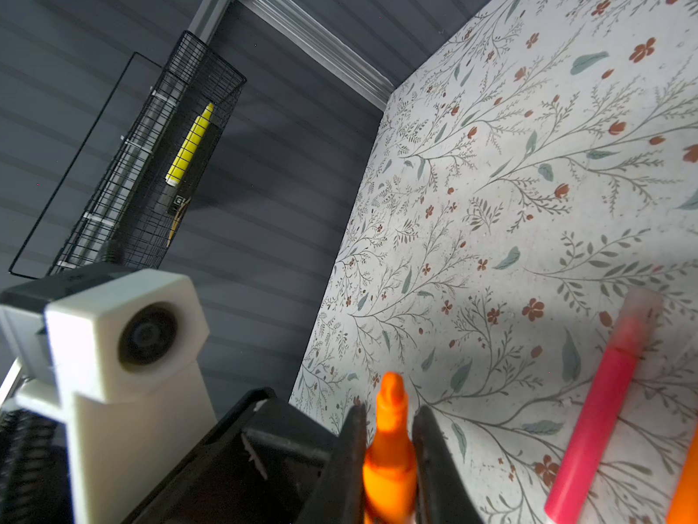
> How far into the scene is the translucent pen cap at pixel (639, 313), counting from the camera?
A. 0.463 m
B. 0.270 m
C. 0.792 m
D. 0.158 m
D
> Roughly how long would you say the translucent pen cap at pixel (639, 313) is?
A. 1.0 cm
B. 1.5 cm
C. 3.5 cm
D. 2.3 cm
C
